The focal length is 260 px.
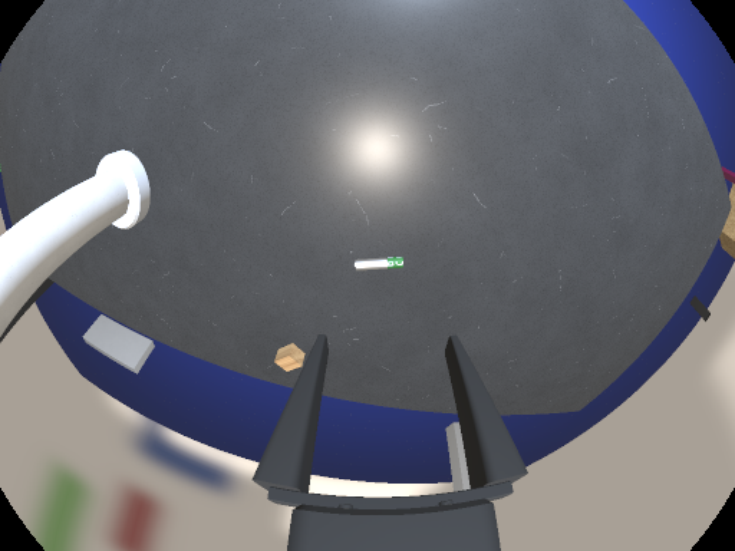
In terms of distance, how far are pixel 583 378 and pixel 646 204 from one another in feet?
1.216

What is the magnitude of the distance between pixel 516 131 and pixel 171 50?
313 mm

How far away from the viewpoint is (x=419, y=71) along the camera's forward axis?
15.2 centimetres

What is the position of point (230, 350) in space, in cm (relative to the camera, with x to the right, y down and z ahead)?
(-20.0, 11.0, 33.9)

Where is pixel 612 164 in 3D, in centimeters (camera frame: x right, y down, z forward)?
(25.2, -11.4, 17.0)

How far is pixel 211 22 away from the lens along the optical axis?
0.388 feet

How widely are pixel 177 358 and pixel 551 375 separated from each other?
7.440ft

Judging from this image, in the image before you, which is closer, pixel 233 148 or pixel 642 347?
pixel 233 148

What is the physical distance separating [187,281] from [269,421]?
7.800ft

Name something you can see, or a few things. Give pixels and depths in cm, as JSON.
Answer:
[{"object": "block", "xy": [289, 358], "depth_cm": 30.3}, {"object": "battery", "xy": [379, 263], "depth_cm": 23.8}]

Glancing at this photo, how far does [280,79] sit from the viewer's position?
15.7 centimetres

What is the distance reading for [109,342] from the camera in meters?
1.323

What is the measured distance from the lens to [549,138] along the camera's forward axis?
17.0cm

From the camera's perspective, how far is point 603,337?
0.315 m

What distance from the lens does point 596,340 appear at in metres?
0.318

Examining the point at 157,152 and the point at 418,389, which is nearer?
the point at 157,152

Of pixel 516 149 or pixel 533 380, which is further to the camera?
pixel 533 380

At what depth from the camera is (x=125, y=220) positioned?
0.659 ft
